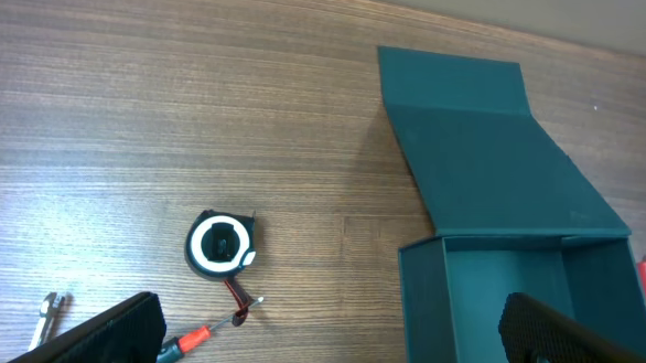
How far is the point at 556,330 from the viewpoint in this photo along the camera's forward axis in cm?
7.1

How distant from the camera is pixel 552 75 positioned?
47.6cm

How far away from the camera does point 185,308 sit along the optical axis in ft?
0.990

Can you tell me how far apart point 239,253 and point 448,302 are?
0.553 feet

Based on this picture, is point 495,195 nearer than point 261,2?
Yes

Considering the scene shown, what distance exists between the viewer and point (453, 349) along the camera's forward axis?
0.864ft

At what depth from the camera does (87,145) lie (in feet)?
1.075

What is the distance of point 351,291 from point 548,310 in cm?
26.8

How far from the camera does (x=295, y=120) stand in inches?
14.84

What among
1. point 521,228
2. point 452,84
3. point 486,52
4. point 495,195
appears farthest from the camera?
point 486,52

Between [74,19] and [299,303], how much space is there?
1.171 feet

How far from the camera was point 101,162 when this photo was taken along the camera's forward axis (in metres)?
0.326

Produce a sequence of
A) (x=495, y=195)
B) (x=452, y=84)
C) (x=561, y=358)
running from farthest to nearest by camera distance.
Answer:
(x=452, y=84) → (x=495, y=195) → (x=561, y=358)

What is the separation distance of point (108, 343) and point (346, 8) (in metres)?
0.445

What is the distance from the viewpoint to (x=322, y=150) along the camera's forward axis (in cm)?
37.2

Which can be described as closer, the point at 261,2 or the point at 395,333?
the point at 395,333

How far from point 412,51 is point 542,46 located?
0.678 ft

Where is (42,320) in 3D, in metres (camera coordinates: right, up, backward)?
(-0.210, -0.104, -0.271)

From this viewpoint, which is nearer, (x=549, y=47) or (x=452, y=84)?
(x=452, y=84)

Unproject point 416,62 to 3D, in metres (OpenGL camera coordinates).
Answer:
(0.114, 0.146, -0.434)

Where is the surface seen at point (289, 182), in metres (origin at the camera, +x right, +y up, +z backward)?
(-0.033, -0.001, -0.354)

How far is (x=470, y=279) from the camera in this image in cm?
35.8

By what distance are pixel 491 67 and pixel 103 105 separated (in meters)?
0.447
